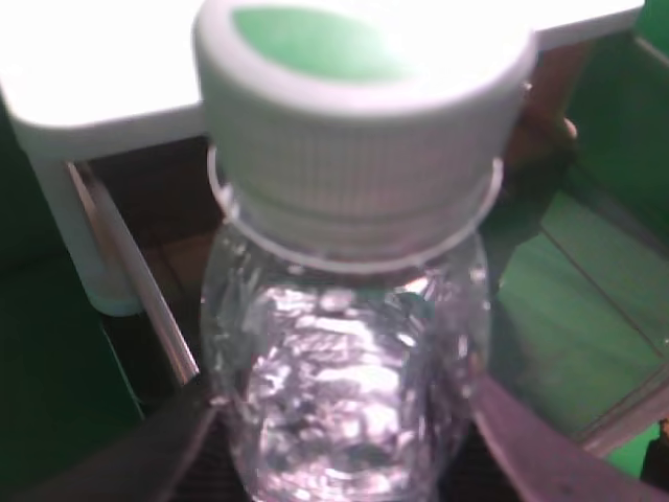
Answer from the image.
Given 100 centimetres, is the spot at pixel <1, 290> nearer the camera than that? yes
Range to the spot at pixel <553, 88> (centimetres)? approximately 36.5 centimetres
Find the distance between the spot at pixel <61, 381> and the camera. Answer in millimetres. approximately 430 millimetres
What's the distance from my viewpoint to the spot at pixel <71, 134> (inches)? approximately 7.3 inches
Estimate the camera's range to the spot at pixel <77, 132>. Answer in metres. approximately 0.187 metres
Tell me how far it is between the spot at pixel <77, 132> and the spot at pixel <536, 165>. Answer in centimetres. approximately 32.7 centimetres
